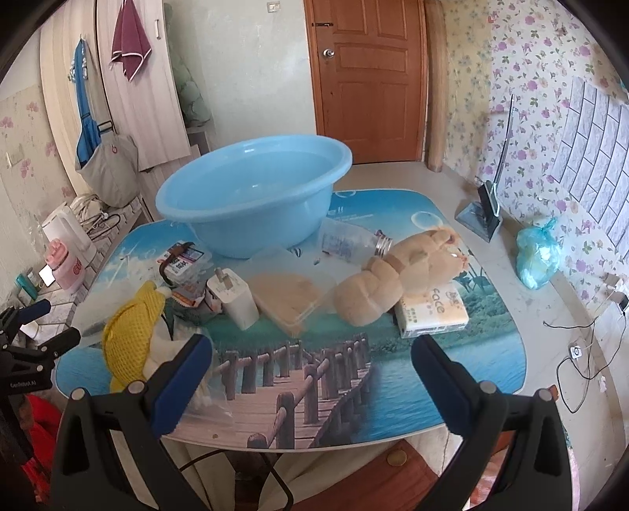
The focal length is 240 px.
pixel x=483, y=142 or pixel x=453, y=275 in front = Pixel x=453, y=275
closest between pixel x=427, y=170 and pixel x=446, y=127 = Pixel x=446, y=127
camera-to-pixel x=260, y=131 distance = 1.41 meters
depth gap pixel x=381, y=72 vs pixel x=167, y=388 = 1.14 meters
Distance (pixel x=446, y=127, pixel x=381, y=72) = 0.62 meters
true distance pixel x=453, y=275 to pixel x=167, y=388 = 0.20 meters
